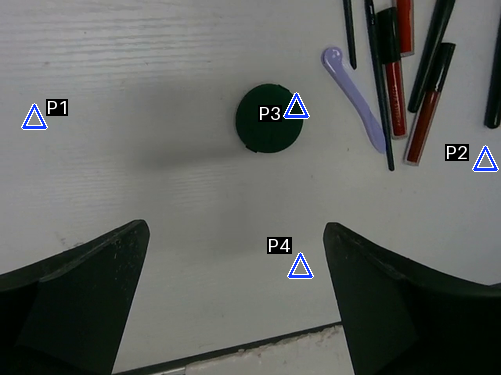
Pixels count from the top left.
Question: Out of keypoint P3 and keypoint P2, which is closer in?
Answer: Keypoint P3 is nearer.

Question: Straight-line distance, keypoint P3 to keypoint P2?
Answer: ~21.8 cm

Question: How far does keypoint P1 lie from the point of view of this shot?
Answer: That's 19.5 cm.

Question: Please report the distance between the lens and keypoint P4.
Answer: About 29.1 cm from the camera.

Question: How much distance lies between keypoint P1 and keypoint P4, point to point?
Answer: Just about 24.2 cm.

